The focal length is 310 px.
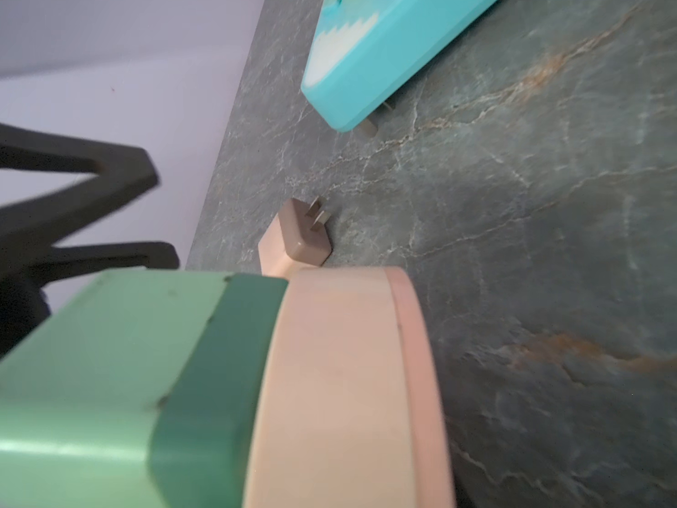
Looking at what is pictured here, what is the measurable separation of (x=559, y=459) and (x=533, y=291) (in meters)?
0.047

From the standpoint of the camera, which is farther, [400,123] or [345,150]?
[345,150]

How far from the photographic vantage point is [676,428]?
7.4 cm

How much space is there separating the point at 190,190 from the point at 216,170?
0.086 meters

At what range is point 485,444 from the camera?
104 mm

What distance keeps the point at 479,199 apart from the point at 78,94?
46.8 cm

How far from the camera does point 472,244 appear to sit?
0.123m

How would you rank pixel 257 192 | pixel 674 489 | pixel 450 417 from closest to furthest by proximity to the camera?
pixel 674 489 < pixel 450 417 < pixel 257 192

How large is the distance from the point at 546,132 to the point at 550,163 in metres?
0.012

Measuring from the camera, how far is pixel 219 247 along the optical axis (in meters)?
0.322

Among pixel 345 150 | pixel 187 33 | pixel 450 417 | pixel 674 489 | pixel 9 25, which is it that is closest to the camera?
pixel 674 489

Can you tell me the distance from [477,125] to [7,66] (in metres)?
0.478

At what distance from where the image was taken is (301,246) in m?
0.170

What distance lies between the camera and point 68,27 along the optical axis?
0.352 metres

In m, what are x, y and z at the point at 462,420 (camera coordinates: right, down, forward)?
(0.045, 0.056, 0.111)

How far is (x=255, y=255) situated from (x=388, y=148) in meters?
0.142

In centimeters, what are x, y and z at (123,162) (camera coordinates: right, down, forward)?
(-6.9, -2.8, 10.1)

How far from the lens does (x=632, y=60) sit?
9.7cm

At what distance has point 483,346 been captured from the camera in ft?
0.365

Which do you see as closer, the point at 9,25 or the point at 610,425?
the point at 610,425

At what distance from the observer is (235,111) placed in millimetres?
393

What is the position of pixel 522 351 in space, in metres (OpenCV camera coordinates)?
(0.062, 0.030, 0.102)

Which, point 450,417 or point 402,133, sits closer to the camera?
point 450,417
